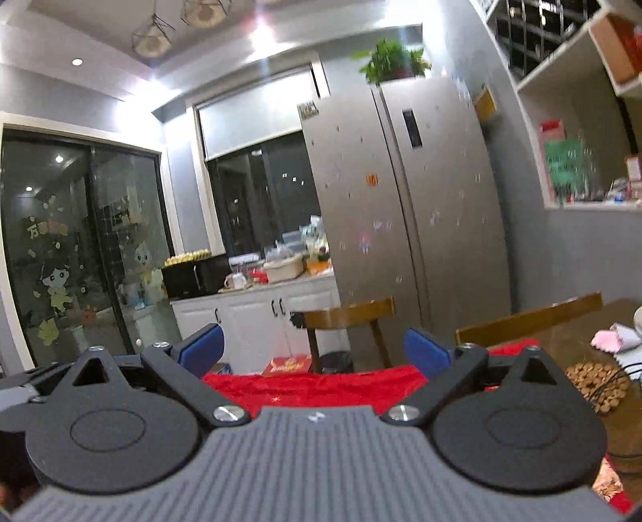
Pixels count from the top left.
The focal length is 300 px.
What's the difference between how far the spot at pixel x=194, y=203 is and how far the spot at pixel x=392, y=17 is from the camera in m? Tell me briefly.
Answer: Close to 0.69 m.
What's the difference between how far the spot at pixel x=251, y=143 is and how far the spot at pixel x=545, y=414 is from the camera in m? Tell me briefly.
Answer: Close to 2.26 m.
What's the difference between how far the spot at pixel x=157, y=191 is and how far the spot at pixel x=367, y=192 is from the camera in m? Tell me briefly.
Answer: Close to 0.96 m.
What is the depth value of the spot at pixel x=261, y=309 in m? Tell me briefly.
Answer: 1.99 m.
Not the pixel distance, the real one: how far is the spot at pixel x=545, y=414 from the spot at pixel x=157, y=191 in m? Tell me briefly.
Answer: Just about 2.85 m.
